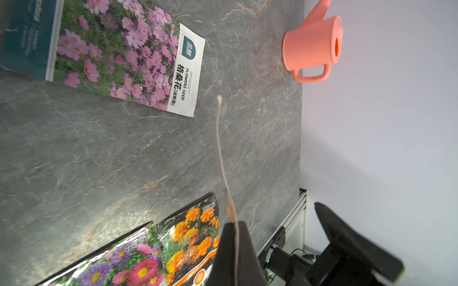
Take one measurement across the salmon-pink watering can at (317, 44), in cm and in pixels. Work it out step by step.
Physical span ≈ 12.5 cm
Opposite edges: (299, 26), (336, 63)
Span in pixels = √((336 − 299)² + (63 − 26)²) = 52 px
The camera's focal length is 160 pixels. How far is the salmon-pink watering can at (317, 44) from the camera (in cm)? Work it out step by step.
Depth = focal length × physical span / span in pixels = 160 × 12.5 / 52 = 38.5 cm
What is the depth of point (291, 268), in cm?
39.6
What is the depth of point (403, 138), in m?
0.469
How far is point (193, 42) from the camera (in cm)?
23.4
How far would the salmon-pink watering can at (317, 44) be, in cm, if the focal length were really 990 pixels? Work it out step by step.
Depth = focal length × physical span / span in pixels = 990 × 12.5 / 52 = 238.0 cm
